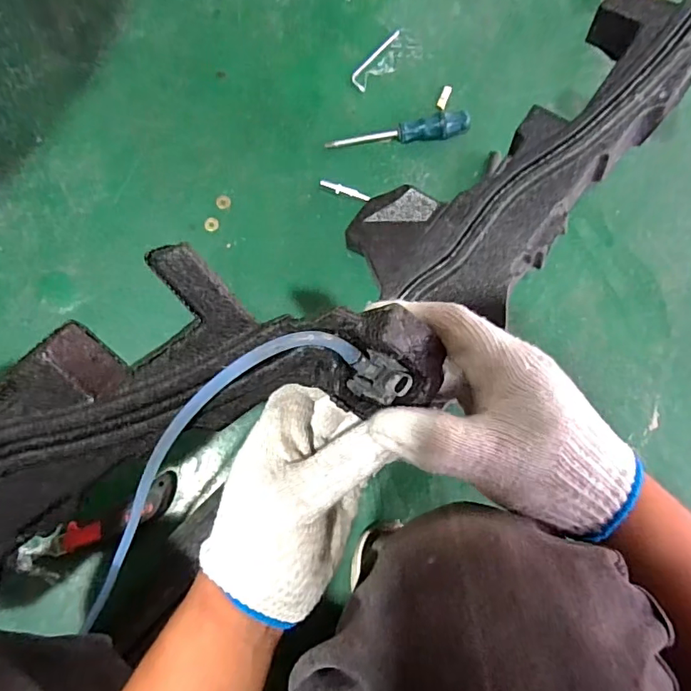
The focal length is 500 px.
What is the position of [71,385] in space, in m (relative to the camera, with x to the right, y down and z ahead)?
(-0.177, 0.026, 0.320)

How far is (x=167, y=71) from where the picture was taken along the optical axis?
2.193 ft

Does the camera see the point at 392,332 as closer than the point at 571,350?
Yes

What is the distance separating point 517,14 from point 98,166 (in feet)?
2.071

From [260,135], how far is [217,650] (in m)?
0.598

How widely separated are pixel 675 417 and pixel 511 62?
547 millimetres

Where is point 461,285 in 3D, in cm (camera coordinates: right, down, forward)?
(12.7, -6.5, 54.4)

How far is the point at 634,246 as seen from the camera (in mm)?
698

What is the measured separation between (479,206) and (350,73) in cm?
30.5

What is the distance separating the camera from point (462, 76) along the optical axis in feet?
2.344

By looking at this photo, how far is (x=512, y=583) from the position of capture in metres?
0.197

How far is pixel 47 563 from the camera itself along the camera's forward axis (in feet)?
1.888

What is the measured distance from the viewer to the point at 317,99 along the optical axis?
67.9 cm

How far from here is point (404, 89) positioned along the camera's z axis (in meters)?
0.700

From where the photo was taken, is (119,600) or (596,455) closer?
(596,455)

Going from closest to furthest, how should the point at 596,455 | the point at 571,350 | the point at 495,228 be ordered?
the point at 596,455 → the point at 495,228 → the point at 571,350

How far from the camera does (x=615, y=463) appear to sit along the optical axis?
0.246 meters

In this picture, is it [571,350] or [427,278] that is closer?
[427,278]

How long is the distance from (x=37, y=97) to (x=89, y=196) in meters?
0.151

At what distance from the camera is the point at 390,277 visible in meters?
0.573

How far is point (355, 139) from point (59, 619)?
2.279 ft

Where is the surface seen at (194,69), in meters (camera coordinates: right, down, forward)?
(-0.203, -0.373, 0.671)

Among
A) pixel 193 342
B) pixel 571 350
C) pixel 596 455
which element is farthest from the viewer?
pixel 571 350
